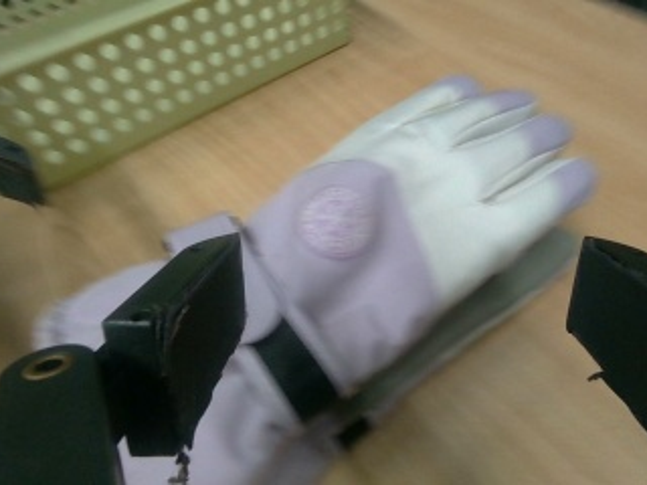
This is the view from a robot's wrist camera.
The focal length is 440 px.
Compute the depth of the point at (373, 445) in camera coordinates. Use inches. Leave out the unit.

7.5

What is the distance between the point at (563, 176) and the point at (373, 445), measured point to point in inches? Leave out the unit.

5.7

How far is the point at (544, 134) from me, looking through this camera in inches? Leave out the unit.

7.8

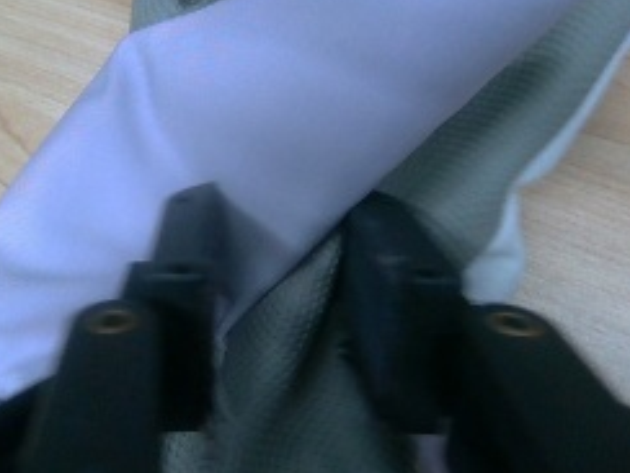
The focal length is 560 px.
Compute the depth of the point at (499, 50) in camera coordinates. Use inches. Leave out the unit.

3.2

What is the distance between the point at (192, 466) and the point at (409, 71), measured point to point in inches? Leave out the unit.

2.7

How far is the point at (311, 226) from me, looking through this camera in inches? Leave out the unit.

3.7

